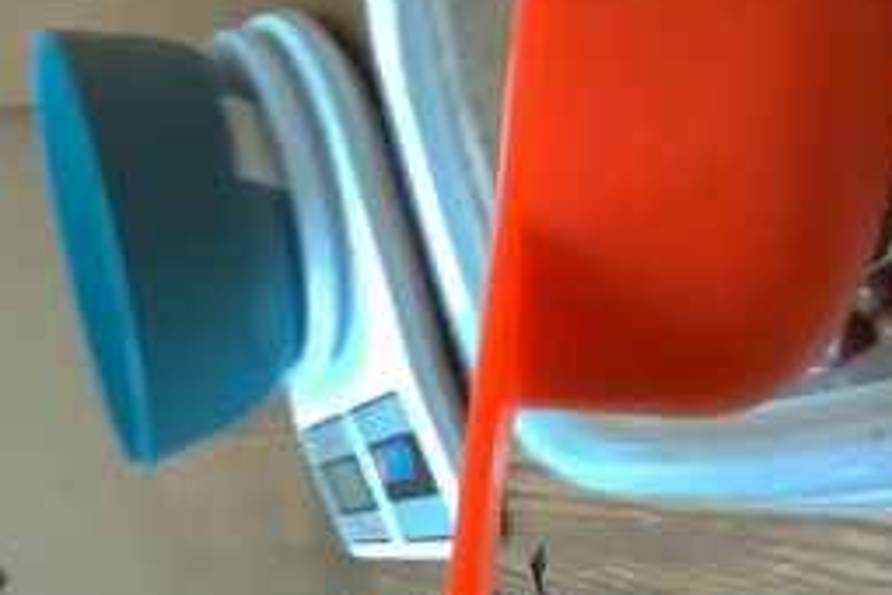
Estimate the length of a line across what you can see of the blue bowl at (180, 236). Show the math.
Actual size ~ 13.7 cm
Edges: (129, 37), (226, 425)
Apparent size = sqrt((226 - 129)**2 + (425 - 37)**2) = 400 px
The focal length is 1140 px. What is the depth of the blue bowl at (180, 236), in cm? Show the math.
Distance = focal length * actual size / apparent size = 1140 * 13.7 / 400 = 39.0 cm
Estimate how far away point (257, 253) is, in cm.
37.8
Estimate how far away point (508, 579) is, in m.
0.39
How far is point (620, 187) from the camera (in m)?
0.09
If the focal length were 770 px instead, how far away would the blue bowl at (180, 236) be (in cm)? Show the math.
Distance = focal length * actual size / apparent size = 770 * 13.7 / 400 = 26.4 cm
